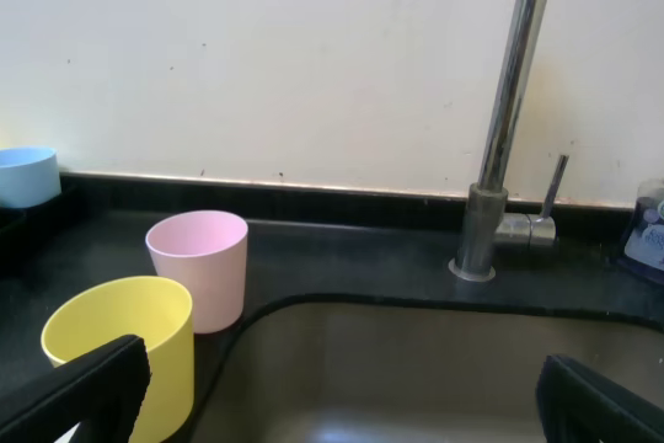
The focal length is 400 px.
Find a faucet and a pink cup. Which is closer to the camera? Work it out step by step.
Faucet: pixel (493, 227), depth: about 39.4 cm
Pink cup: pixel (198, 240), depth: about 33.9 cm
Depths: 33.9 < 39.4
Closer to the camera: pink cup
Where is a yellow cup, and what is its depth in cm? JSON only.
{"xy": [138, 305], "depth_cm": 26.3}
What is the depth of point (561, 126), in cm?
45.4
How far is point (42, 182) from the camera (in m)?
0.452
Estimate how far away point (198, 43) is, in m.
0.437
